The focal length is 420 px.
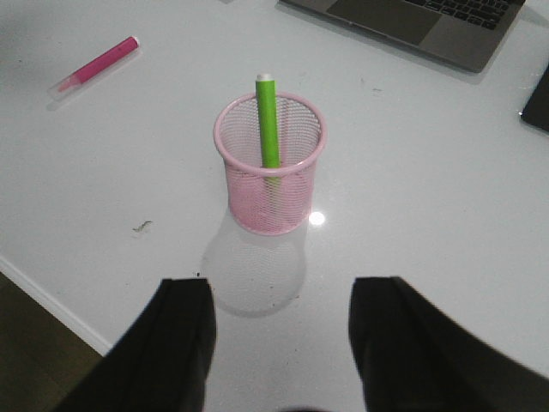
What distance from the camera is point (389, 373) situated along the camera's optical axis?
80 mm

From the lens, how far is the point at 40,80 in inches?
20.48

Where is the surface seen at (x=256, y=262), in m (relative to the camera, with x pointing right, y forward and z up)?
(-0.014, 0.377, -0.059)

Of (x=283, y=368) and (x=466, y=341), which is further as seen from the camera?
(x=283, y=368)

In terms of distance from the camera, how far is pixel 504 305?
353mm

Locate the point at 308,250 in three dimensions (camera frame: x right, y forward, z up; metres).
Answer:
(0.033, 0.384, -0.049)

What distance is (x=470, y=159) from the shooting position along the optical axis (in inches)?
17.56

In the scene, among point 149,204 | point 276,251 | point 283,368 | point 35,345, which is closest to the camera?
point 283,368

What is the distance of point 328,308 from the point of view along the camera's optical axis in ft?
1.157

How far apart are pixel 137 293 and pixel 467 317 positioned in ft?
0.903

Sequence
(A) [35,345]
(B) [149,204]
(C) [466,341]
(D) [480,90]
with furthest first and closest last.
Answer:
(A) [35,345] > (D) [480,90] > (B) [149,204] > (C) [466,341]

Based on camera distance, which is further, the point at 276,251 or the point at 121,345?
the point at 276,251

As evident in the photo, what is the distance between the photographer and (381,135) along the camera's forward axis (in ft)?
1.529

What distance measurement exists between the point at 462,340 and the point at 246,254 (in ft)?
1.002

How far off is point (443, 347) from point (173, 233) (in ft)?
1.105

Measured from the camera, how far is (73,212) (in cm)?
40.9

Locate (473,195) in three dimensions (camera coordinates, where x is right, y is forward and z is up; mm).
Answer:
(199, 419, 1)

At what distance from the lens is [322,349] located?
13.12 inches

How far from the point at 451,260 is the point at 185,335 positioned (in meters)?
0.339

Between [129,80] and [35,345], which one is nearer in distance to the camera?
[129,80]

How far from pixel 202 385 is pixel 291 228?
0.966ft

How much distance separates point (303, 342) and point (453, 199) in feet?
0.675

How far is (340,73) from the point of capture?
527 mm
